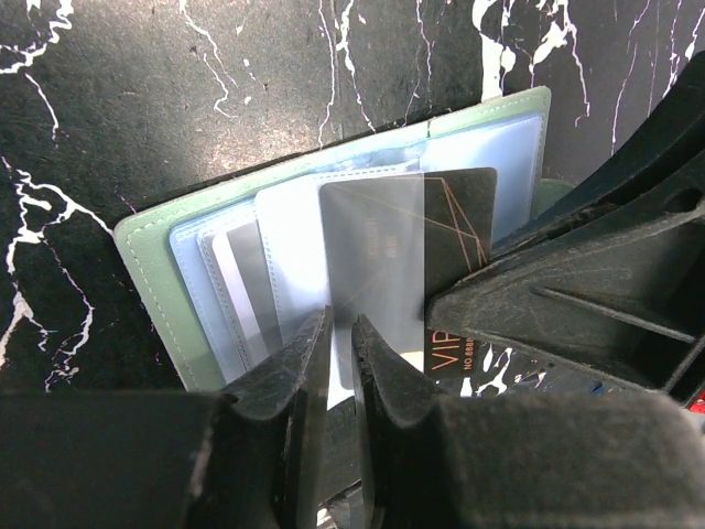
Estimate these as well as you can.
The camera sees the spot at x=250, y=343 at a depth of 14 centimetres.
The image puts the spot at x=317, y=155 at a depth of 13 centimetres.
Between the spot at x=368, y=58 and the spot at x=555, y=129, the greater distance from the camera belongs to the spot at x=555, y=129.
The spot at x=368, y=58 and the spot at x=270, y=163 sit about 4 centimetres from each other.
